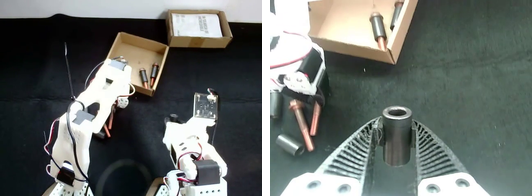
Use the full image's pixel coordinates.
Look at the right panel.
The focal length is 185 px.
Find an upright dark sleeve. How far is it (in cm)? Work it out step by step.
Pixel: (396, 135)
Opposite edges: (397, 105), (398, 166)
Size in the image = √((398 - 397)² + (166 - 105)²) = 61 px
True size ≈ 4.2 cm
Depth = focal length × true size / size in the image = 185 × 4.2 / 61 = 12.7 cm
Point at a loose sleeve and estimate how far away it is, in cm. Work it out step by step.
Pixel: (289, 145)
Opposite edges: (277, 137), (302, 153)
Size in the image = √((302 - 277)² + (153 - 137)²) = 30 px
True size ≈ 3.8 cm
Depth = focal length × true size / size in the image = 185 × 3.8 / 30 = 23.4 cm
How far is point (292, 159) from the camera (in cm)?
25.4
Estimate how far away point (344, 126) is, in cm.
25.6
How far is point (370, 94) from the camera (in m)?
0.265
